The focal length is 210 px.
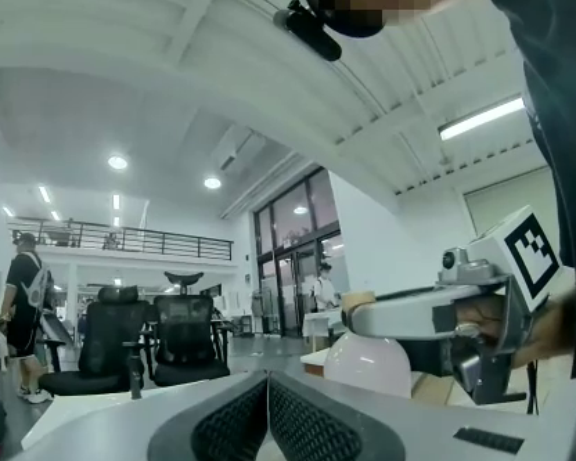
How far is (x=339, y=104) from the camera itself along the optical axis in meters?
1.895

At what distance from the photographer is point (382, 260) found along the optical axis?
3.759 meters

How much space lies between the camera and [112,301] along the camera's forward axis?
1.243 metres

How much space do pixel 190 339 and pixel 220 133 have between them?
17.596ft

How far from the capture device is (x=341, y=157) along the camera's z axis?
244.9 cm

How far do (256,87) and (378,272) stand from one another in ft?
11.473

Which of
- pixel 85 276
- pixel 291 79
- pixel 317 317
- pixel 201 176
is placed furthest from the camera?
pixel 201 176

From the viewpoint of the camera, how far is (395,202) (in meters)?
3.623

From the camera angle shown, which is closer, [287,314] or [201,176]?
[287,314]

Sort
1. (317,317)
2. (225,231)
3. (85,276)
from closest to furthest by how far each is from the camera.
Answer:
(317,317) → (85,276) → (225,231)

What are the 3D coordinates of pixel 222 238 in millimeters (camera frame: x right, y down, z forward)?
(-2448, 266, 7568)

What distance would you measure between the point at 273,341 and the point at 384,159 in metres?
4.705

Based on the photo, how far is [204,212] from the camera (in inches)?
294.80

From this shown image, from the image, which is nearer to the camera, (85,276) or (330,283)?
(330,283)

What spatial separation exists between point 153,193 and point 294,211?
15.390 ft

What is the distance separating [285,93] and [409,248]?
3.115 meters

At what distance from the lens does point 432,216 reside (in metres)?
3.254

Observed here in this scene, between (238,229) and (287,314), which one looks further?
(238,229)

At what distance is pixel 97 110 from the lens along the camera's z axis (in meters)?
3.565

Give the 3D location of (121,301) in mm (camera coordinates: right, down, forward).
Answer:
(-1312, 508, 1272)

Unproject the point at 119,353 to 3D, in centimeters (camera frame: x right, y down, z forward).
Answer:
(-116.0, 80.7, 99.6)

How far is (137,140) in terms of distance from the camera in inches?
188.28

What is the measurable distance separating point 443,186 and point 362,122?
6.967 ft
